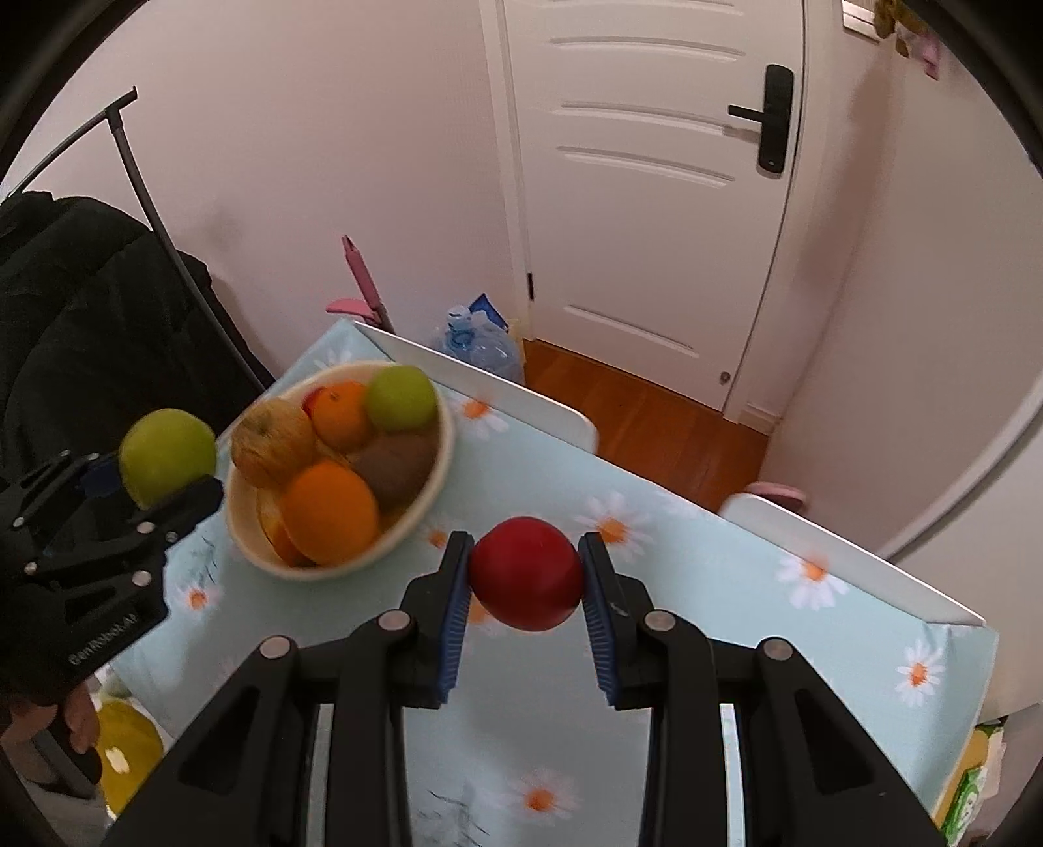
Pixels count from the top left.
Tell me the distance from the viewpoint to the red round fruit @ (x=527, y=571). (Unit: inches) Roughly 3.9 inches from the viewpoint.
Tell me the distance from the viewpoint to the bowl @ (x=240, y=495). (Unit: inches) Roughly 10.4 inches from the viewpoint.
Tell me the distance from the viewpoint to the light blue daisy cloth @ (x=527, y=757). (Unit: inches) Roughly 6.8 inches from the viewpoint.
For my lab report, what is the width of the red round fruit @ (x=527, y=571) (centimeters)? Something like 3.0 centimeters.
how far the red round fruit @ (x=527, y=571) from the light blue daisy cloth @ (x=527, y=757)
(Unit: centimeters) Around 15.9 centimeters, point to point.
